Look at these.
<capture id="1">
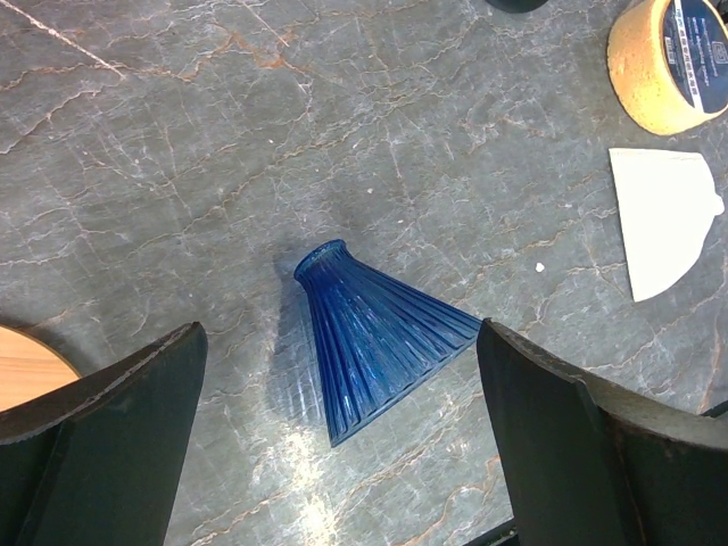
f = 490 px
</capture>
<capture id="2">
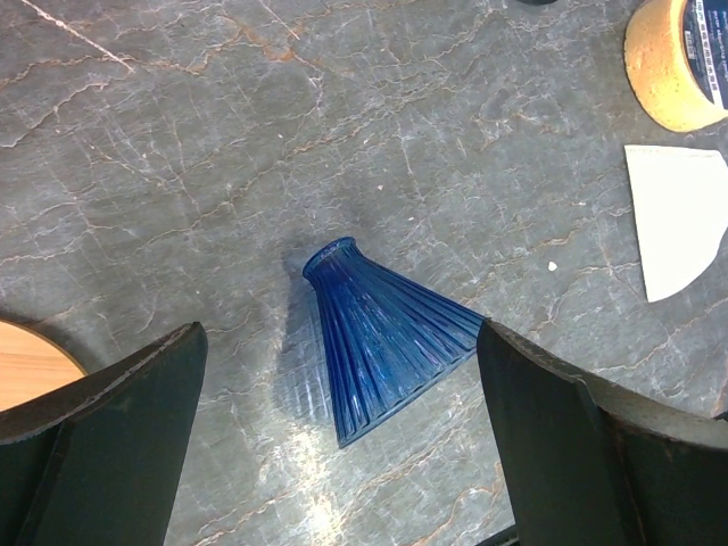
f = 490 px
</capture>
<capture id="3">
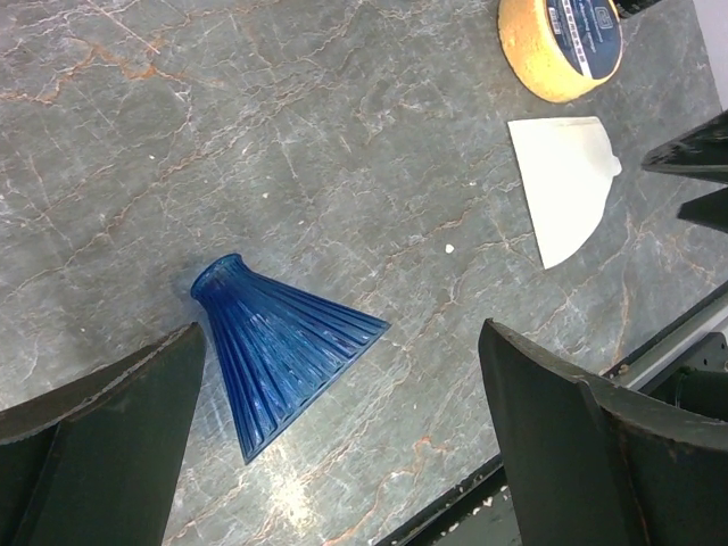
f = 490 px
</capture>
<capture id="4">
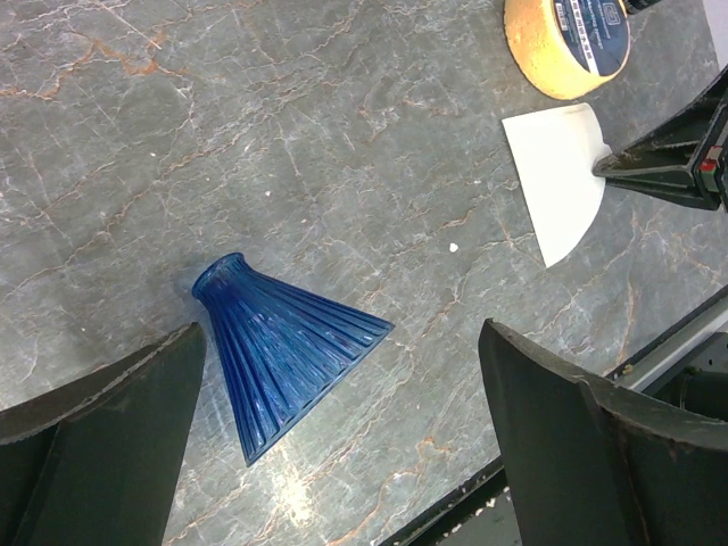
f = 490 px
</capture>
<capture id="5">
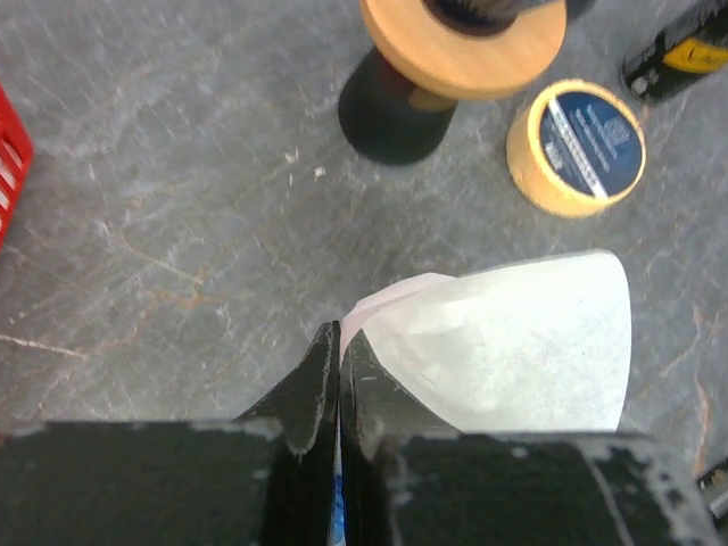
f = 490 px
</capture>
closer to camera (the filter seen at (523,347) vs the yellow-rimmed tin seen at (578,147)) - the filter
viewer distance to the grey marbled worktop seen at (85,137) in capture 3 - 233 mm
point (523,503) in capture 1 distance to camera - 112 mm
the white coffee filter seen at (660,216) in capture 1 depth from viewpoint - 395 mm
